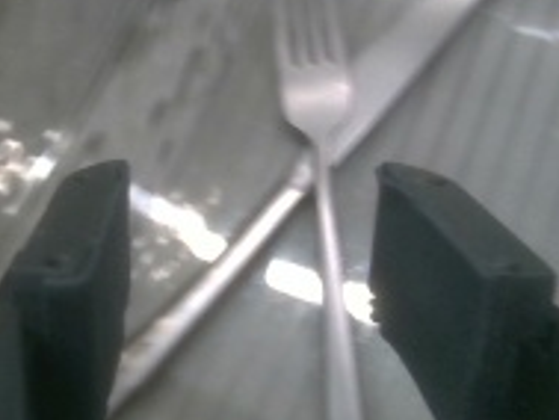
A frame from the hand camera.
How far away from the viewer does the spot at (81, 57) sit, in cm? 22.1 cm
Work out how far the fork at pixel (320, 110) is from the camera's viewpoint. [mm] 219 mm
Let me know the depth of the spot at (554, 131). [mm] 226 mm
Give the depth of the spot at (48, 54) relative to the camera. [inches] 7.9 in
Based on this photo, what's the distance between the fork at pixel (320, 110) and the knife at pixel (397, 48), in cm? 3.8 cm
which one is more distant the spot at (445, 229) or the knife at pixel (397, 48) the knife at pixel (397, 48)
